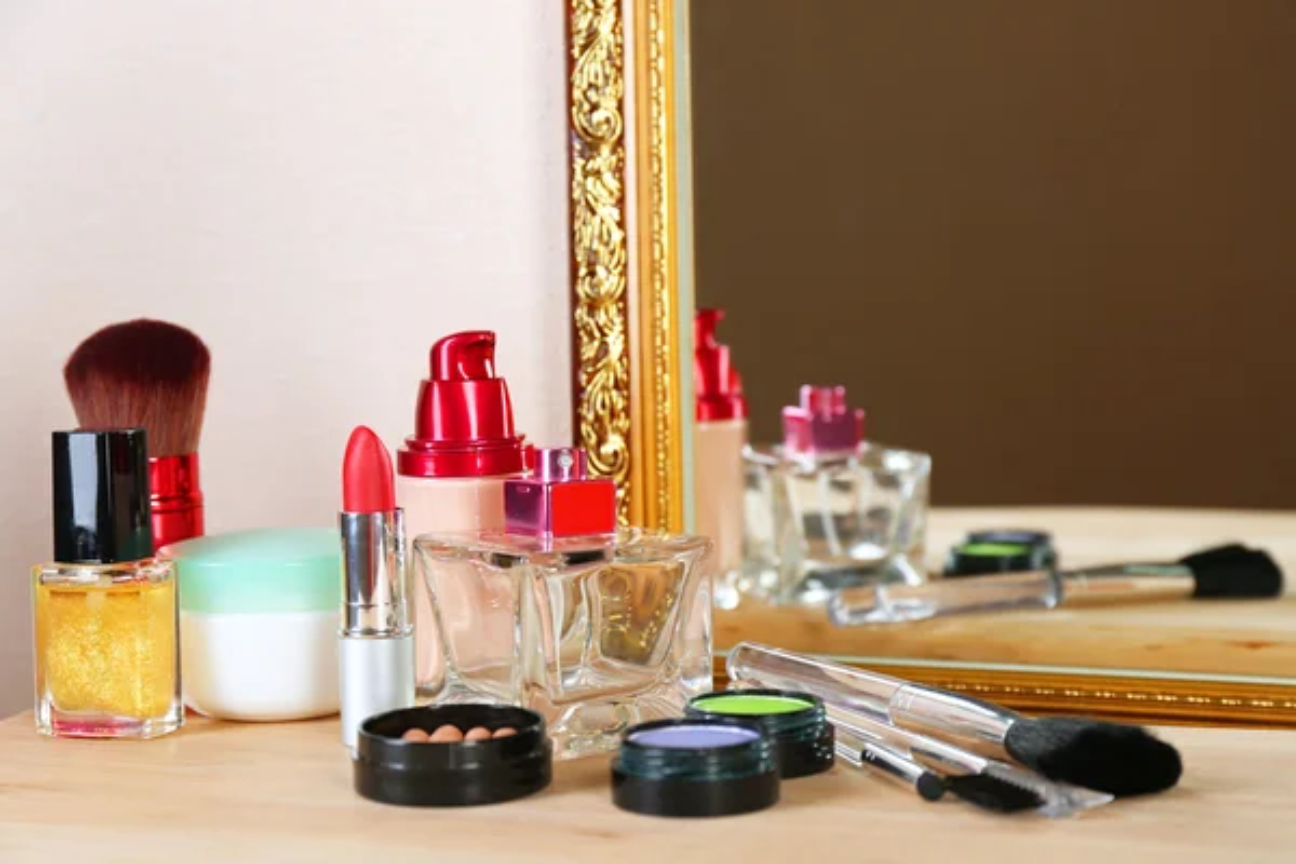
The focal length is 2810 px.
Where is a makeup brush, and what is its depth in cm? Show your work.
Pixel: (975, 724)
Edge pixels: (729, 655), (1178, 776)
Size in pixels = √((1178 − 729)² + (776 − 655)²) = 465 px
Actual size ≈ 11.3 cm
Depth = focal length × actual size ÷ size in pixels = 2810 × 11.3 ÷ 465 = 68.3 cm
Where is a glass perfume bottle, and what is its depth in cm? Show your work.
Pixel: (569, 610)
Edge pixels: (417, 538), (709, 681)
Size in pixels = √((709 − 417)² + (681 − 538)²) = 325 px
Actual size ≈ 8.4 cm
Depth = focal length × actual size ÷ size in pixels = 2810 × 8.4 ÷ 325 = 72.6 cm
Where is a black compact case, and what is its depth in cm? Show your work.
Pixel: (452, 759)
Edge pixels: (353, 763), (551, 752)
Size in pixels = √((551 − 353)² + (763 − 752)²) = 198 px
Actual size ≈ 4.7 cm
Depth = focal length × actual size ÷ size in pixels = 2810 × 4.7 ÷ 198 = 66.7 cm
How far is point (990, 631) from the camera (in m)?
0.80
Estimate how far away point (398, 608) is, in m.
0.71
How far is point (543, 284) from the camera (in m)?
0.83
